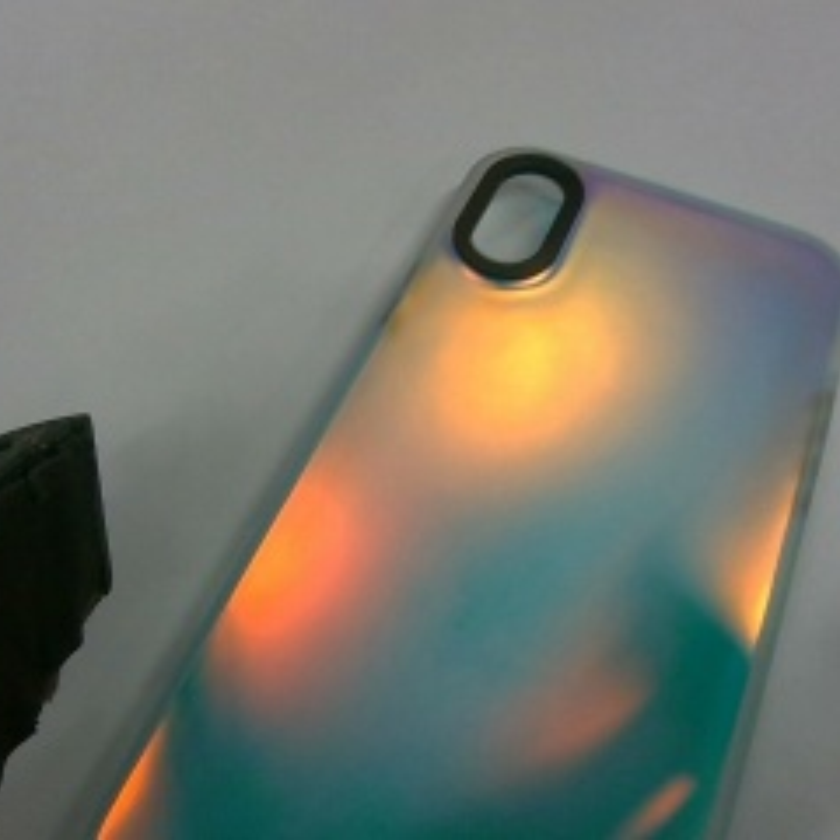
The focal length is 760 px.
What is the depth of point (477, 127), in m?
0.165
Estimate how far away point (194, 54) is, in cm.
17.4
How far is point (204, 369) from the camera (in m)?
0.137
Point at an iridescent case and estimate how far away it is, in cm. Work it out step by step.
Pixel: (474, 673)
Opposite edges: (295, 485), (770, 621)
Size in pixels = sqrt((770 - 295)^2 + (621 - 485)^2) = 494 px
True size: about 7.8 cm
Distance = focal length * true size / size in pixels = 760 * 7.8 / 494 = 12.0 cm
